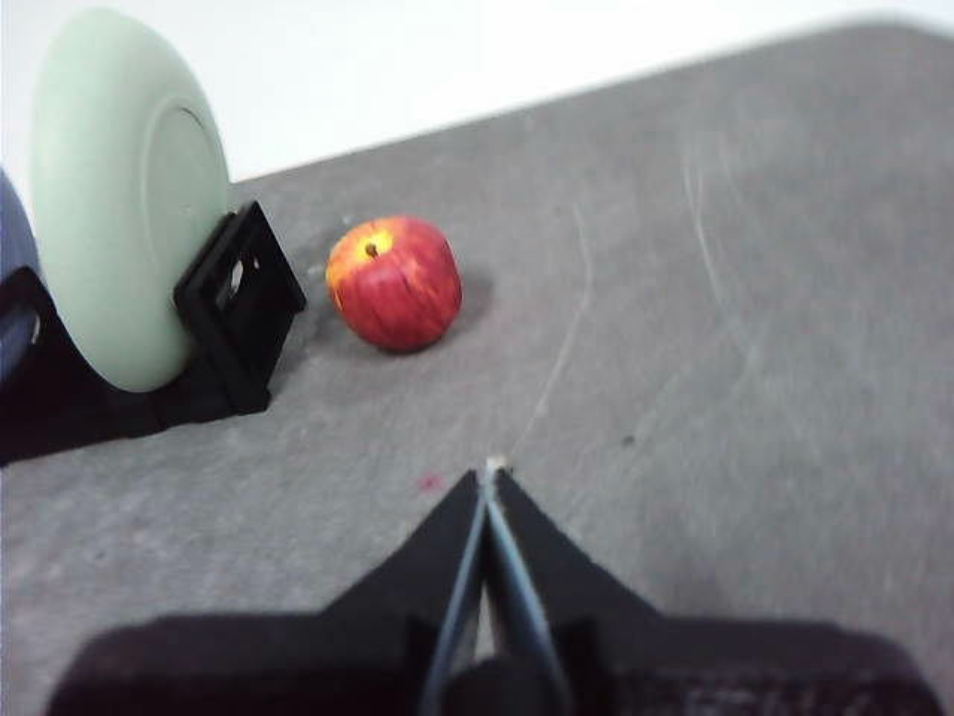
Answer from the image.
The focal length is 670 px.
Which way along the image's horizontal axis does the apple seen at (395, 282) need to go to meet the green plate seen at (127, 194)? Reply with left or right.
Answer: left
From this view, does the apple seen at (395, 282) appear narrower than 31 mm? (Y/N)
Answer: N
